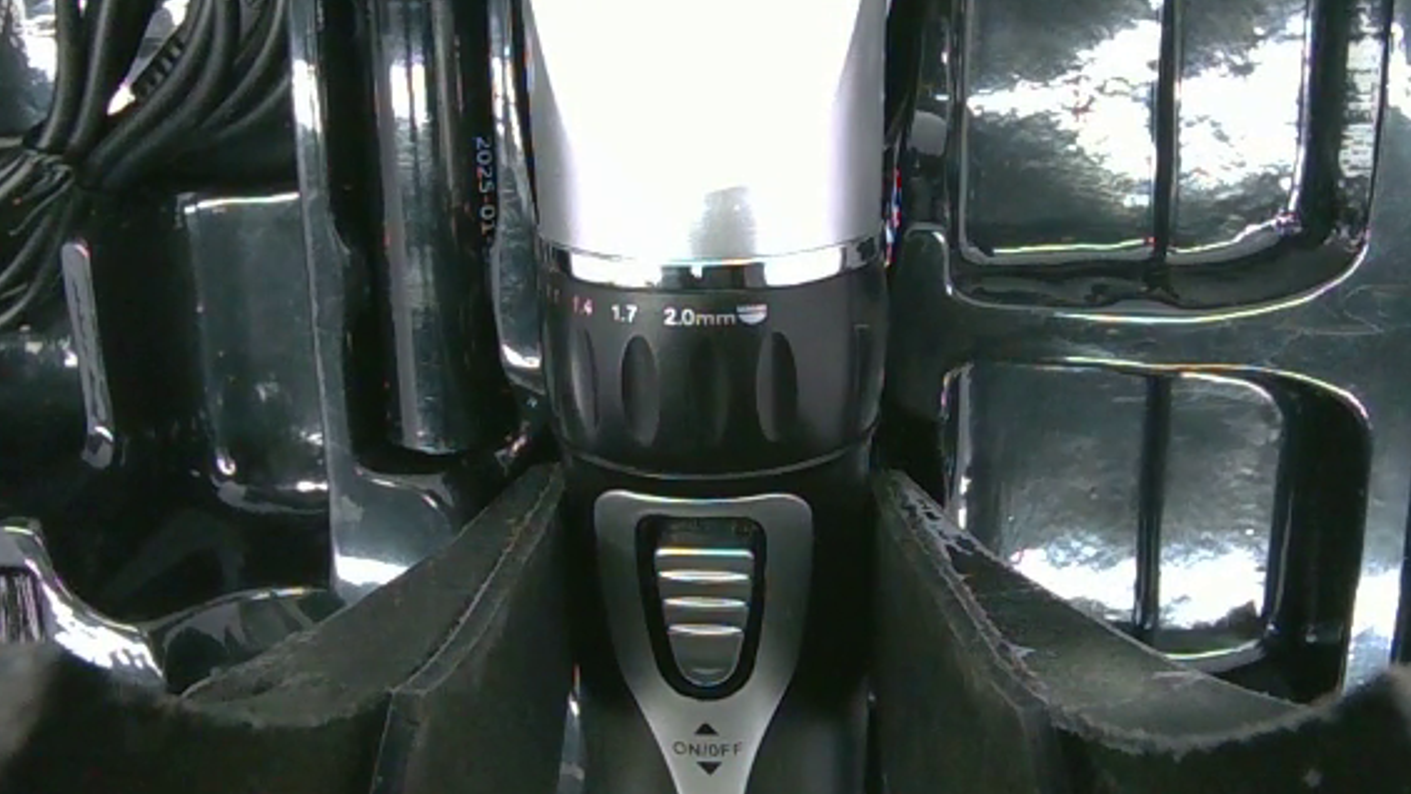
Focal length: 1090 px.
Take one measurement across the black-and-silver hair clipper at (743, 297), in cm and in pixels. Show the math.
True size ≈ 3.6 cm
Edge pixels: (545, 297), (882, 297)
Apparent size = 882 - 545 = 337 px
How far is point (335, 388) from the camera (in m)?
0.15
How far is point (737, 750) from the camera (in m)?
0.13
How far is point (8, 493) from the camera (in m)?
0.16
